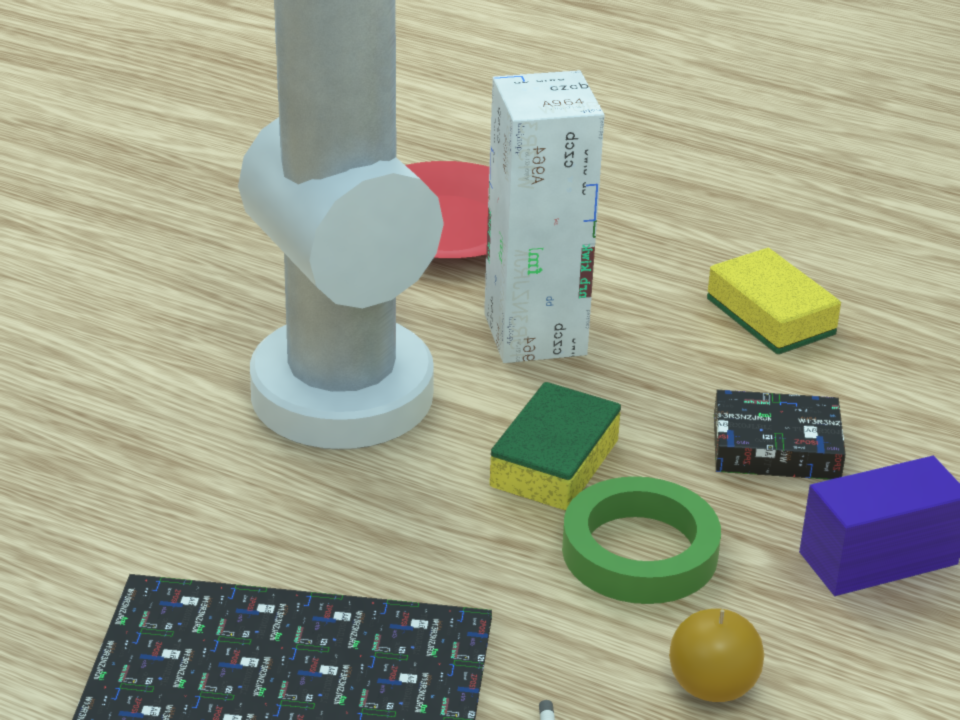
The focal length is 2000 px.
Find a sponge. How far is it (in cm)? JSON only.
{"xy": [555, 445], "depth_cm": 144.6}
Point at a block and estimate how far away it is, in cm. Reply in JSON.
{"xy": [882, 525], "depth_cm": 134.8}
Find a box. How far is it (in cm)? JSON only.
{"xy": [542, 214], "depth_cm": 151.6}
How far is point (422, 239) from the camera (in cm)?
142.7
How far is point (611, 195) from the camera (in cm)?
181.1
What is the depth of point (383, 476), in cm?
146.7
